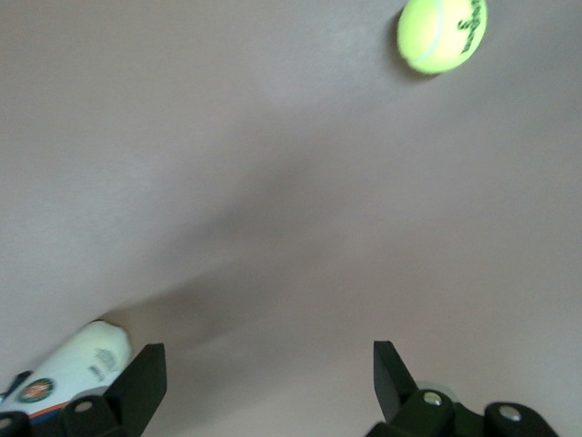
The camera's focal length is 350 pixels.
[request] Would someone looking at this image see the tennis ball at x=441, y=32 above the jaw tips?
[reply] yes
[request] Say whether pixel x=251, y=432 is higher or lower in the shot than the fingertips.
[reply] lower
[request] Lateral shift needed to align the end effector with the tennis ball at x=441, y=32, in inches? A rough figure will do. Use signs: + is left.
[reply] -5
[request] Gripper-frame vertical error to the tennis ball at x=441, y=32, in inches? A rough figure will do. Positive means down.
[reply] -8
